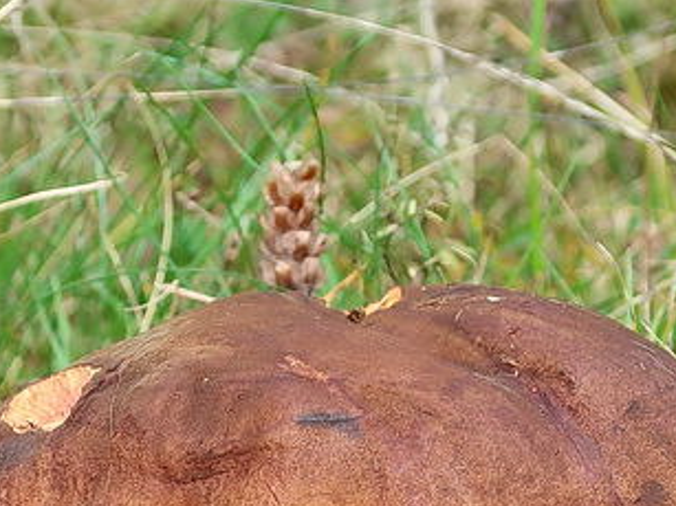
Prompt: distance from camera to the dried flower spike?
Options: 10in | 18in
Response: 18in

